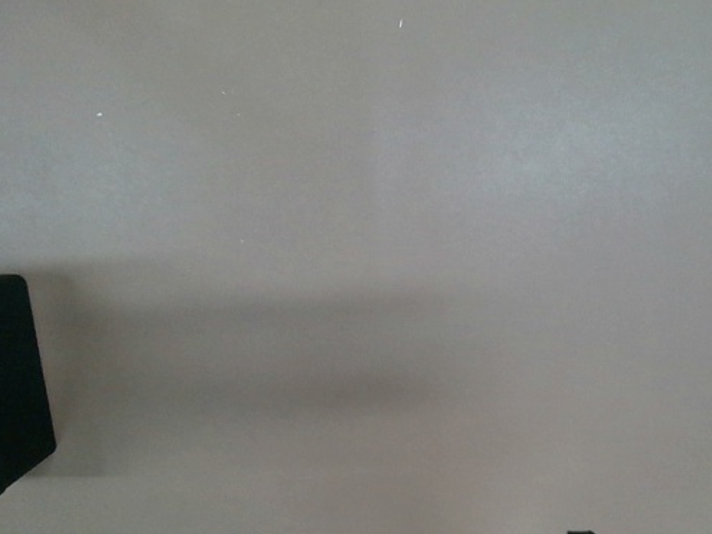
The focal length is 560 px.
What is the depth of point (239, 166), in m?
0.605
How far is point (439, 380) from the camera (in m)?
0.648
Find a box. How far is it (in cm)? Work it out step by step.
Position in the image: (6, 382)
Opposite edges: (16, 275), (16, 480)
Size in pixels = 480 - 275 = 205 px
Physical size ≈ 23.0 cm
Distance from the camera = focal length × physical size / size in pixels = 560 × 23.0 / 205 = 62.8 cm
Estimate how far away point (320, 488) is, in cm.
69.0
